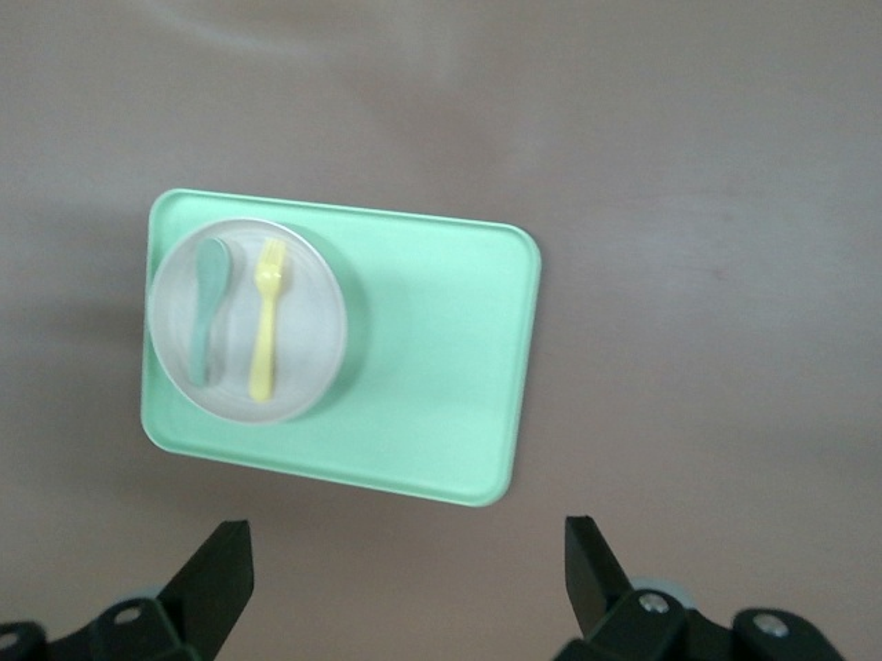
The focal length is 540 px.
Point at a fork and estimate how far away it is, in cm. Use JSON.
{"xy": [268, 321], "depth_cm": 51.5}
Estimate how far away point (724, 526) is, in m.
0.48
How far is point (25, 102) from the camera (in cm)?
53.4
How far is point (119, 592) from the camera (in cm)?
58.8
